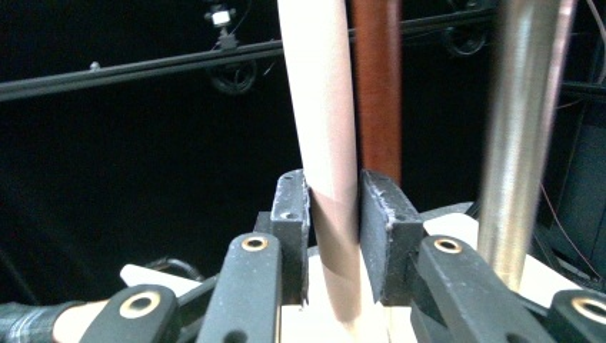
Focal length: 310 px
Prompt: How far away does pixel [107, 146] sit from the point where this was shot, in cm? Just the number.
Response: 95.7

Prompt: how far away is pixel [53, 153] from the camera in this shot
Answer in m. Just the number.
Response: 0.929

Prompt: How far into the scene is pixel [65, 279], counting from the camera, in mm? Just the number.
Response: 1089

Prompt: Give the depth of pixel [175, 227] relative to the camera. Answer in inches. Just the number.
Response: 44.0

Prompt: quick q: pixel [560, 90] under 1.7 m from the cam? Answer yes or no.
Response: Yes.

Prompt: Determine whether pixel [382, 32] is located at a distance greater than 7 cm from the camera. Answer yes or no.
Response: Yes.

